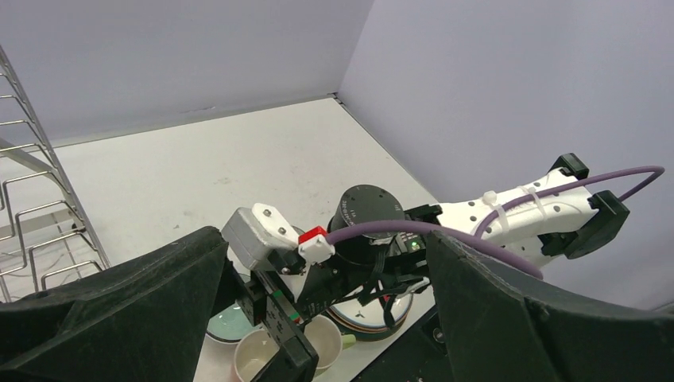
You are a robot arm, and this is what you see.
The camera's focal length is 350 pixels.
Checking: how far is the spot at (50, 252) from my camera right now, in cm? About 56.8 cm.
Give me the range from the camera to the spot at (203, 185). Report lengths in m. It's about 0.759 m away.
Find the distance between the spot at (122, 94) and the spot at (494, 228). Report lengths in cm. Around 78.7 cm.
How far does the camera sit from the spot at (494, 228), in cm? Roughly 36.6 cm from the viewpoint.
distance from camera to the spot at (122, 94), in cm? That's 74.9 cm.
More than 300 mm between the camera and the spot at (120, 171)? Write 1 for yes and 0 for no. 1
